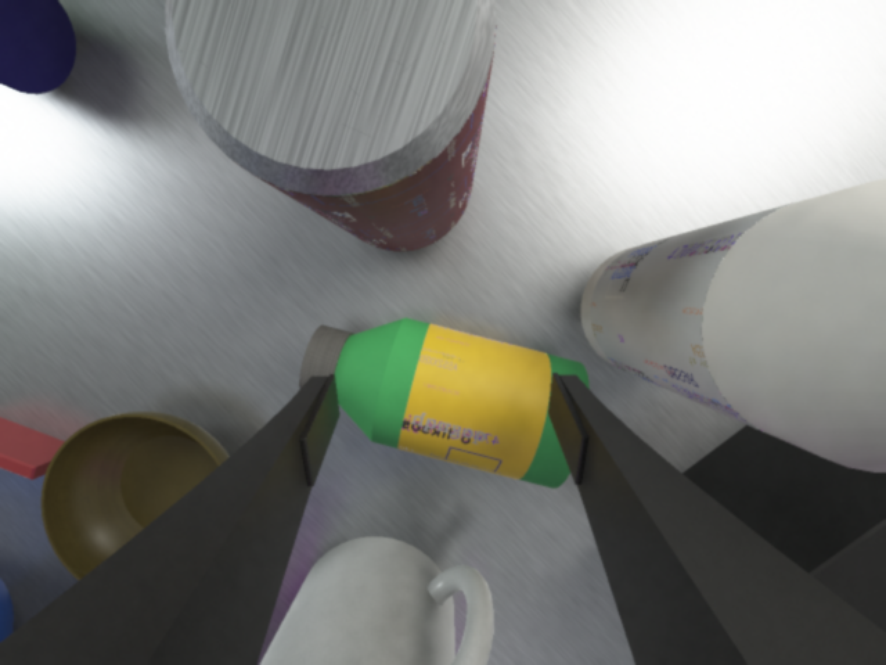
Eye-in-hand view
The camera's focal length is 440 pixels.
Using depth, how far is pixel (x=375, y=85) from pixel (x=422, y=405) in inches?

4.1

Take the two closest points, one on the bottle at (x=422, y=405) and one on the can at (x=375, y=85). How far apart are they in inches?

1.2

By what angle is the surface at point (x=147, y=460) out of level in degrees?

0

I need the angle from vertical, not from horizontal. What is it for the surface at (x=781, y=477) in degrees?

0

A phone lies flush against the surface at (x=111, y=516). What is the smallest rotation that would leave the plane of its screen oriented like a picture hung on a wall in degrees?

54

